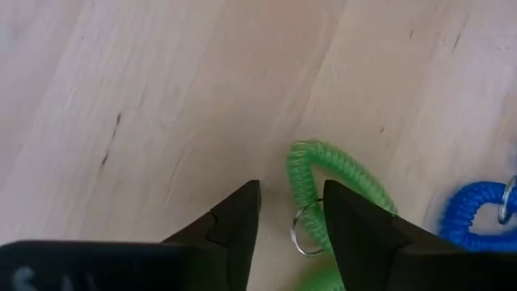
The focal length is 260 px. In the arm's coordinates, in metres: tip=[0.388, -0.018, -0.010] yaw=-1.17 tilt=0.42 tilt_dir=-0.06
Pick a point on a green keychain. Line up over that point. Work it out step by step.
Green keychain: at (302, 175)
Spot straight below the gripper: (285, 193)
Gap right in the image ≈ 0.003 m
Gap up in the image ≈ 0.010 m
Image right, in the arm's axes = (cos(yaw), sin(yaw)) = (cos(-1.17), sin(-1.17)) = (0.390, -0.921)
Image up, in the arm's axes = (-sin(yaw), cos(yaw)) = (0.921, 0.390)
Move = gap right * image right + gap up * image up = 0.003 * (0.390, -0.921) + 0.010 * (0.921, 0.390) = (0.010, 0.001) m
Target = tip + move = (0.388, -0.018) + (0.010, 0.001) = (0.398, -0.017) m
Length of the move = sqrt(0.010^2 + 0.001^2) = 0.010 m
Lined up before the move (within 0.02 m)? 0.010 < 0.02, so yes
